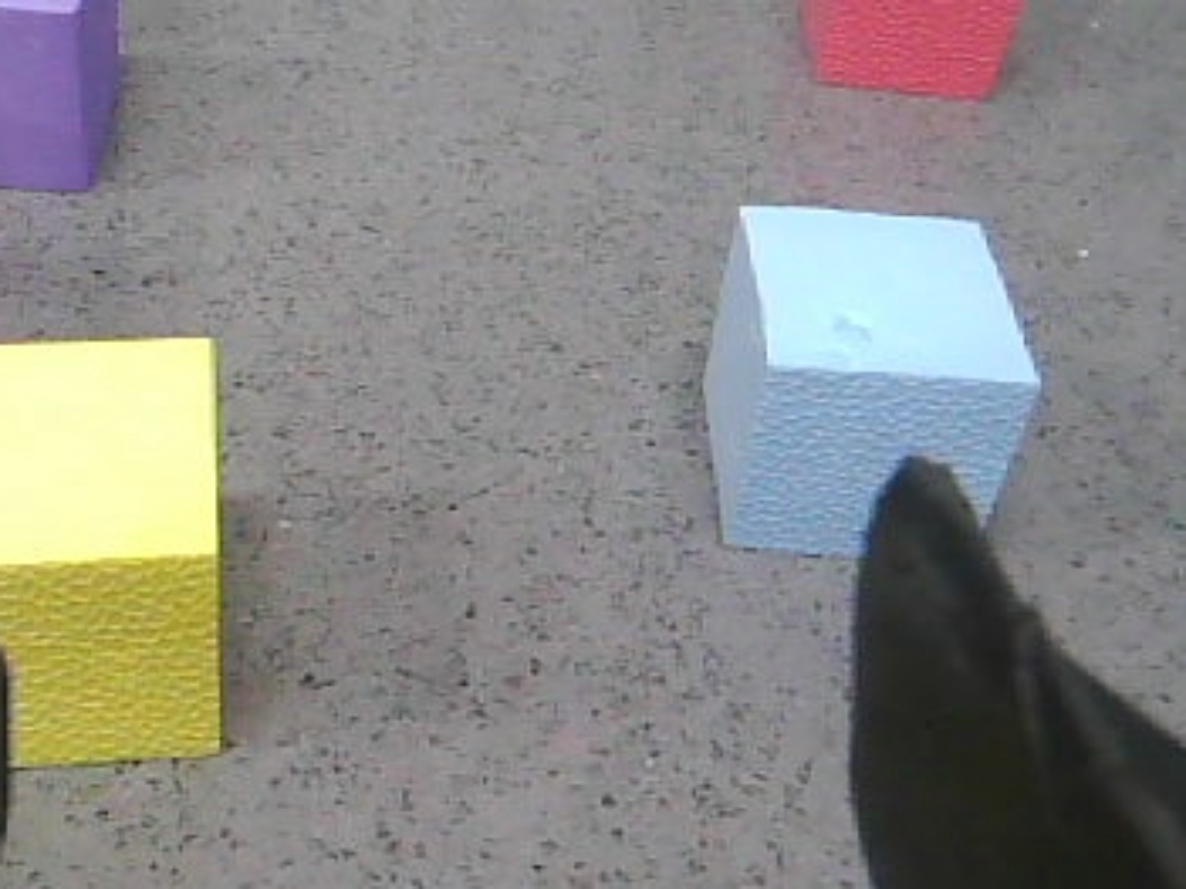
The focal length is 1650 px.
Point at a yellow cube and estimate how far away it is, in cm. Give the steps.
Location: (48, 461)
Opposite edges: (48, 344), (54, 763)
Apparent size = sqrt((54 - 48)**2 + (763 - 344)**2) = 419 px
Actual size ~ 8.4 cm
Distance = focal length * actual size / apparent size = 1650 * 8.4 / 419 = 33.1 cm
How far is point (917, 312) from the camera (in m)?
0.38
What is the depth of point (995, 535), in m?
0.41
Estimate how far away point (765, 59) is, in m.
0.59
